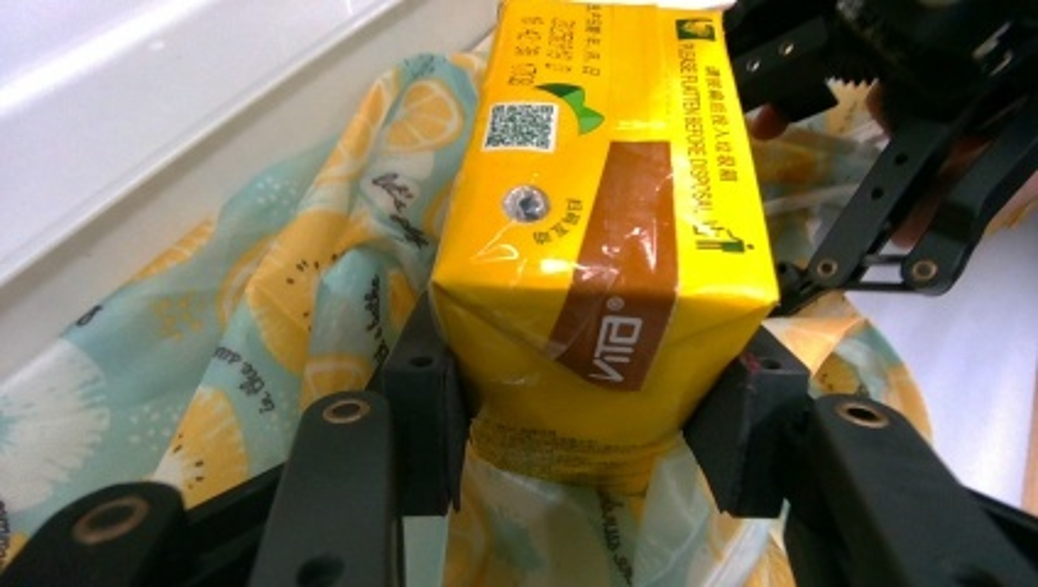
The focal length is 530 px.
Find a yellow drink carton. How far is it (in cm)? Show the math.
Pixel: (605, 209)
Endpoints: (448, 214), (771, 270)
Size in the image = sqrt((771 - 448)^2 + (270 - 214)^2) = 328 px
Physical size: about 4.2 cm
Depth = focal length * physical size / size in the image = 530 * 4.2 / 328 = 6.8 cm
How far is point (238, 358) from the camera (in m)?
0.128
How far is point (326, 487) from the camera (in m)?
0.057
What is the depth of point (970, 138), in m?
0.137
